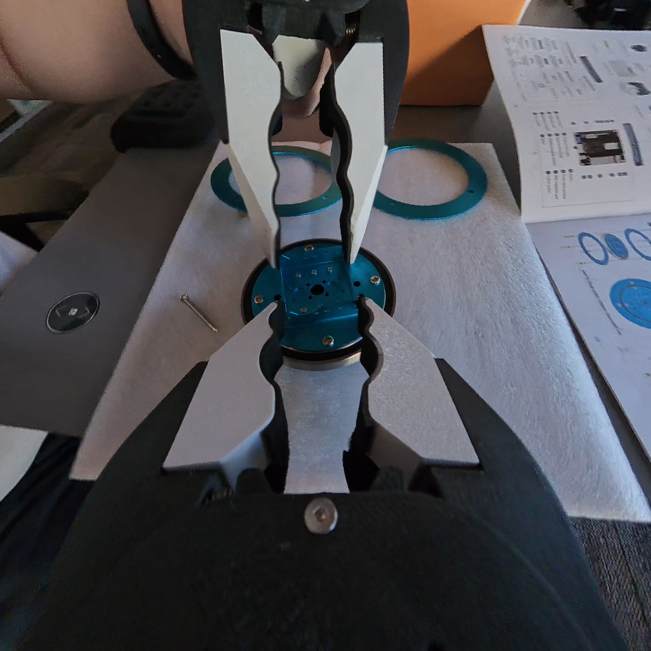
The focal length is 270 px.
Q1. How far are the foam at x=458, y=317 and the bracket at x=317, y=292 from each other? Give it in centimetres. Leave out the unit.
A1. 9

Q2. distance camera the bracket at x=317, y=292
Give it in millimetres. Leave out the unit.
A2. 169

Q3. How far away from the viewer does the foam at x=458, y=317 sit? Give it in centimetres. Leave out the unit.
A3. 18

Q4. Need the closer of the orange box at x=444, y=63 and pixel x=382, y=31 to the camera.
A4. pixel x=382, y=31

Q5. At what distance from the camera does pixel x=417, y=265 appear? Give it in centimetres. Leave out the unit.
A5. 20

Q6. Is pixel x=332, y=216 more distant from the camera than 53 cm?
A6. No

